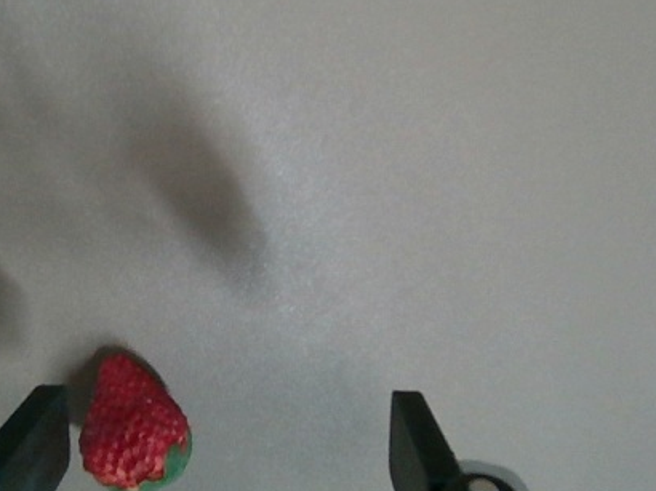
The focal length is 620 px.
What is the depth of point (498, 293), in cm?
22.6
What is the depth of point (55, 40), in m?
0.153
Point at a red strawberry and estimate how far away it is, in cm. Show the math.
Location: (133, 439)
Opposite edges: (88, 413), (191, 441)
Span in the image = √((191 − 88)² + (441 − 413)²) = 107 px
Real span ≈ 2.8 cm
Depth = focal length × real span ÷ span in the image = 620 × 2.8 ÷ 107 = 16.2 cm
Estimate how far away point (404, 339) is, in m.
0.219
